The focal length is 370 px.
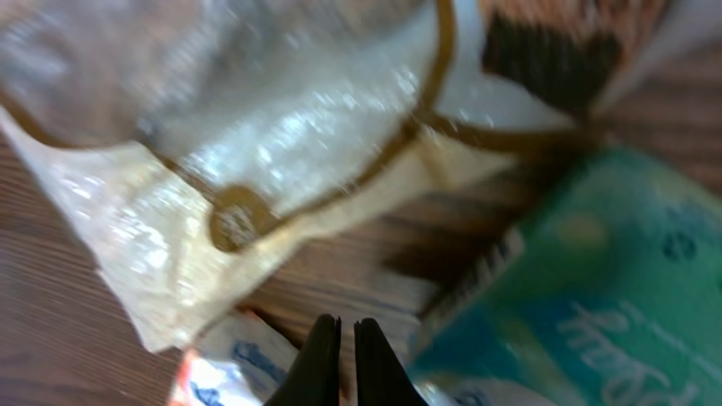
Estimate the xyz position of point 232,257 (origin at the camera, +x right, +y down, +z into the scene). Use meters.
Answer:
(-0.038, 0.017, 0.112)

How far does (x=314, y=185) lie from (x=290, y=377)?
4.8 cm

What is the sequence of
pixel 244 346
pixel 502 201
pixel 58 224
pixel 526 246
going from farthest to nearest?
pixel 58 224 > pixel 244 346 > pixel 502 201 > pixel 526 246

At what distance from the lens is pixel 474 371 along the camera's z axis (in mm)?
76

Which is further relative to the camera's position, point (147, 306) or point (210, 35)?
point (147, 306)

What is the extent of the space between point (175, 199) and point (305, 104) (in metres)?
0.048

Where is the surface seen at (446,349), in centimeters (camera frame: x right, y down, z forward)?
(1.9, 3.2, 7.9)

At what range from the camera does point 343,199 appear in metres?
0.095

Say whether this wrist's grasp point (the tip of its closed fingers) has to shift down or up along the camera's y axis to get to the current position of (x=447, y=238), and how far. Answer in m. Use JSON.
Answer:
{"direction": "up", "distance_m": 0.024}

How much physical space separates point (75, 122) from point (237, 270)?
61 millimetres

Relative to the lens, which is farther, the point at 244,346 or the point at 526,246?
the point at 244,346

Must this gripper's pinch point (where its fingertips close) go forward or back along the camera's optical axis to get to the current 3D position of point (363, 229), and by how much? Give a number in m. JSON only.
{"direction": "forward", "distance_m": 0.020}

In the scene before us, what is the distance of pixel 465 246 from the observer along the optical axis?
0.340ft

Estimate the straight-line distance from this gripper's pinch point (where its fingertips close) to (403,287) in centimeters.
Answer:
2.5

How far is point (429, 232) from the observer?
0.106 metres

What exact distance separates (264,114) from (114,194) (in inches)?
2.02

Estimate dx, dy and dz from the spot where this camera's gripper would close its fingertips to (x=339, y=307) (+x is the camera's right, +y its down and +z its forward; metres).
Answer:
(-0.006, 0.001, 0.030)

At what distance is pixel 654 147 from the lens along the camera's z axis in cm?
8.2

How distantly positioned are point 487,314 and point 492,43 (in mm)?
56

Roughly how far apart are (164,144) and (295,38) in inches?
1.83

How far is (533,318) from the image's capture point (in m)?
0.071

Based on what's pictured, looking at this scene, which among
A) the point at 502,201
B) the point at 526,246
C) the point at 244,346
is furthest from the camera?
the point at 244,346

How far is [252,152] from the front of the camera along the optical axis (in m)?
0.098

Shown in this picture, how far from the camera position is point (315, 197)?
0.321 ft

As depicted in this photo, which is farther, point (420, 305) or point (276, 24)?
point (420, 305)

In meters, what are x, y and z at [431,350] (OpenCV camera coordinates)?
(0.016, 0.033, 0.081)

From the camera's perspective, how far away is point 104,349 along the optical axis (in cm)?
18.6
